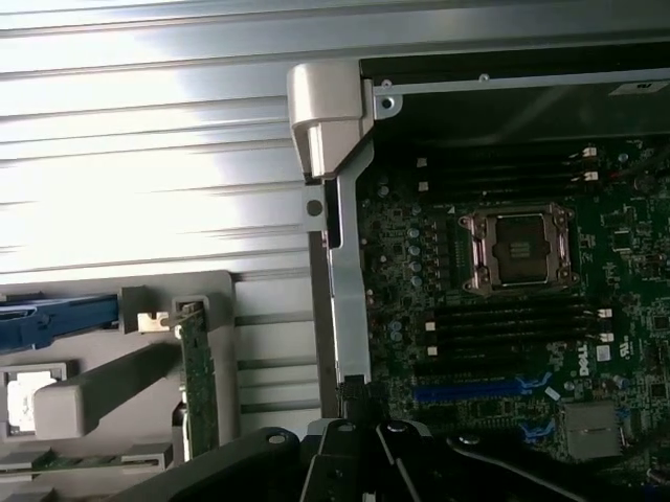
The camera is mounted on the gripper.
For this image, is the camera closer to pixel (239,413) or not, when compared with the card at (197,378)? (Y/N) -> N.
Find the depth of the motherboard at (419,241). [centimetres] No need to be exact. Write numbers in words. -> Thirty-five centimetres.
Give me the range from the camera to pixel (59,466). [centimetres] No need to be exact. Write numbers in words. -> Thirty-four centimetres.
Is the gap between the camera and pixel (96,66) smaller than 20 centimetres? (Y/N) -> N.
